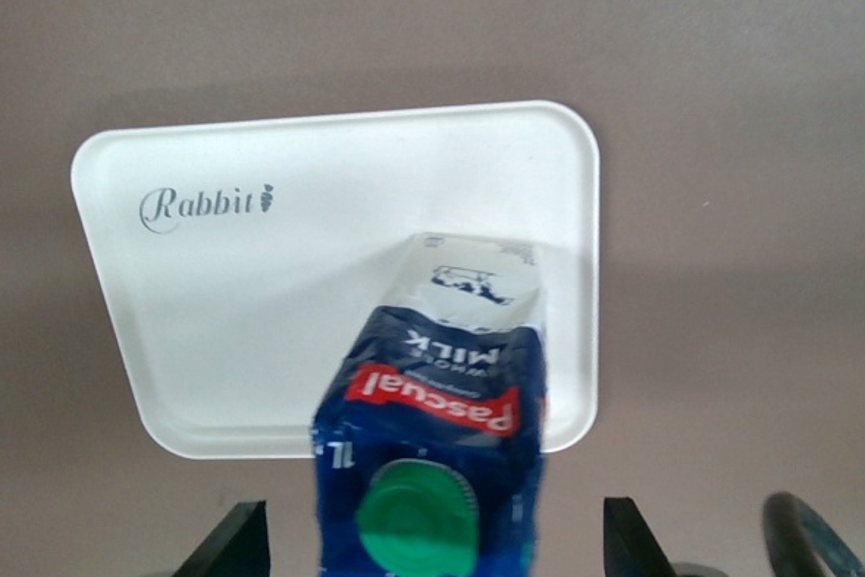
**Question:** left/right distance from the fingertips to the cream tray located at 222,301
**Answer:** 14.4 cm left

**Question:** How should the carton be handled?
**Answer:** Grip it gently but firmly by its sides, keeping it upright so that it isn't crushed or spilled.

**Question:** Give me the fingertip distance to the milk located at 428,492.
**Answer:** 1.1 cm

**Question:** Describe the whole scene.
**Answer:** A white tray with the word "Rabbit" printed on it lies on a plain brownish surface. A blue and white Pascual whole milk carton with a green cap is in front of the camera, overlapping the tray. Dark gripper fingers show at the bottom edge, and part of a dark curved object is visible at the lower right.

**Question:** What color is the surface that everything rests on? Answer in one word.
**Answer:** Brown

